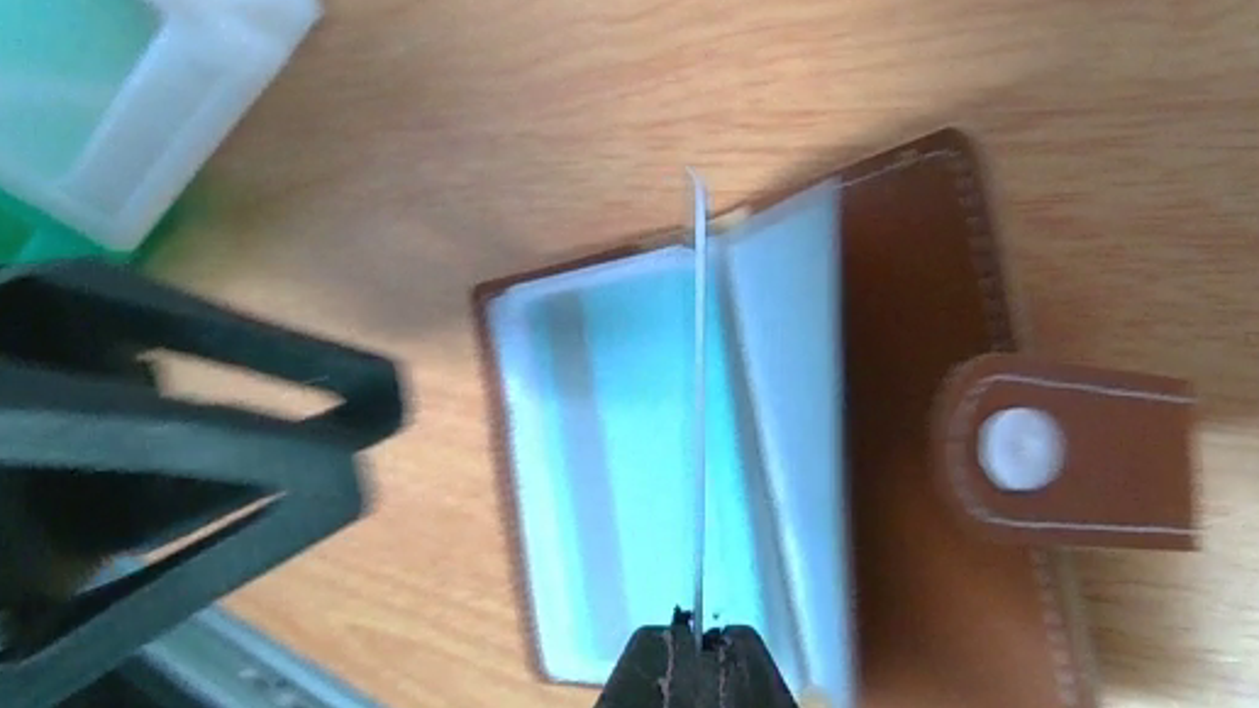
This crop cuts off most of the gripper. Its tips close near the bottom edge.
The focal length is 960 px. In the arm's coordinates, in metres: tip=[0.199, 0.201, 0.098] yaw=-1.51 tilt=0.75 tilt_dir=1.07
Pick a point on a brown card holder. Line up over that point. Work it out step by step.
Brown card holder: pixel (974, 645)
Where the gripper would land: (1023, 497)
Gap right in the image ≈ -0.001 m
Gap up in the image ≈ -0.021 m
Image right, in the arm's axes = (cos(yaw), sin(yaw)) = (cos(-1.51), sin(-1.51)) = (0.061, -0.998)
Image up, in the arm's axes = (-sin(yaw), cos(yaw)) = (0.998, 0.061)
Move = gap right · image right + gap up · image up = -0.001 · (0.061, -0.998) + (-0.021) · (0.998, 0.061) = (-0.021, 0.000) m
Goal = tip + move = (0.199, 0.201) + (-0.021, 0.000) = (0.178, 0.201) m
Length of the move = √((-0.021)² + 0.000²) = 0.021 m
Already lined up (within 0.02 m)? 0.021 ≥ 0.02, so no
